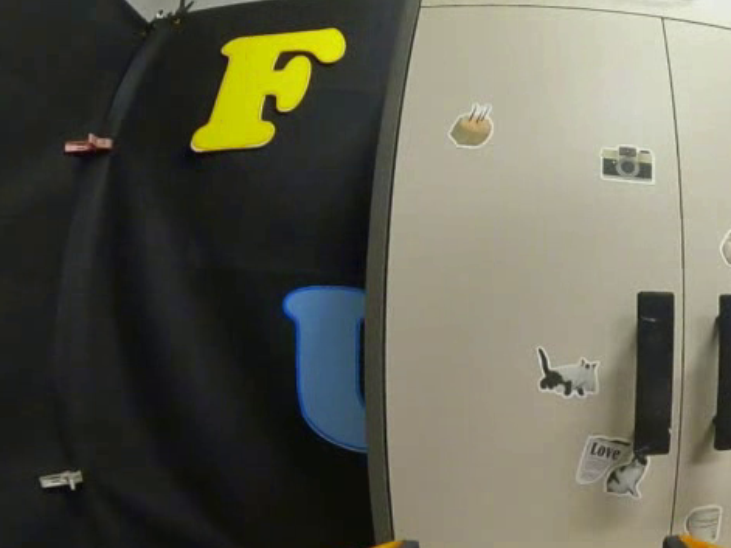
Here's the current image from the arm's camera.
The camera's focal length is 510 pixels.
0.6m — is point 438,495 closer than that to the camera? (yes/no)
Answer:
yes
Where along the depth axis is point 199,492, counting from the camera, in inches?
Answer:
Looking through the camera, point 199,492 is about 33.9in away.
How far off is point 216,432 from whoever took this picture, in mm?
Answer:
Point 216,432 appears at a camera distance of 863mm.
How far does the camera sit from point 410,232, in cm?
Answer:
The camera is separated from point 410,232 by 42.8cm.
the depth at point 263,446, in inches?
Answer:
Point 263,446 appears at a camera distance of 33.2in.
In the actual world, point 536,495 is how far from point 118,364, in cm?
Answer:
From point 536,495 to point 118,364 it is 83.5cm.
